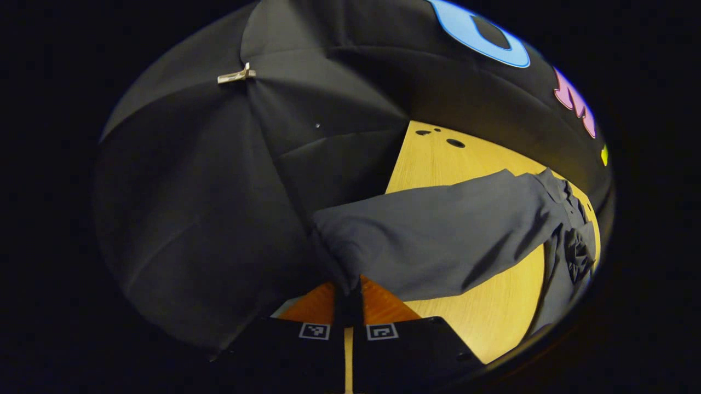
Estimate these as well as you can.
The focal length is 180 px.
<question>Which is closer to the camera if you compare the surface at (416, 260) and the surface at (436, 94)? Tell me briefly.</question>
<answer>Should be the surface at (416, 260).</answer>
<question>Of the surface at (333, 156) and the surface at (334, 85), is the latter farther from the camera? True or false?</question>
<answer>false</answer>
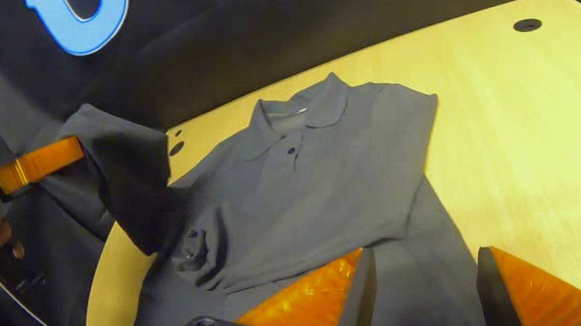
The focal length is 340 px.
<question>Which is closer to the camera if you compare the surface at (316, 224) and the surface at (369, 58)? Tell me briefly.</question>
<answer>Should be the surface at (316, 224).</answer>
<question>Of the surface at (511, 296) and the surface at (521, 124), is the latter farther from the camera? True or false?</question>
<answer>true</answer>
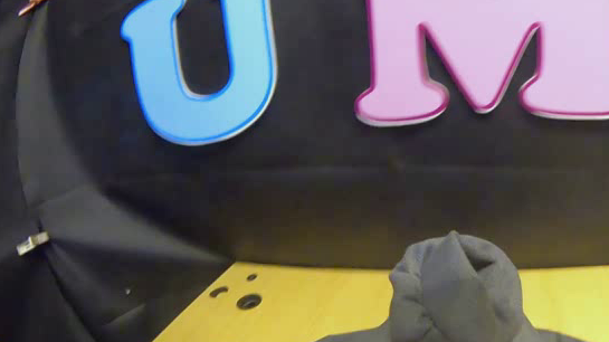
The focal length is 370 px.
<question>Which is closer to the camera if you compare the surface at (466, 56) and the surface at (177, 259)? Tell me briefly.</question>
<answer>Should be the surface at (466, 56).</answer>
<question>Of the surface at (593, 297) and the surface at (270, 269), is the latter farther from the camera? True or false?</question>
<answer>true</answer>
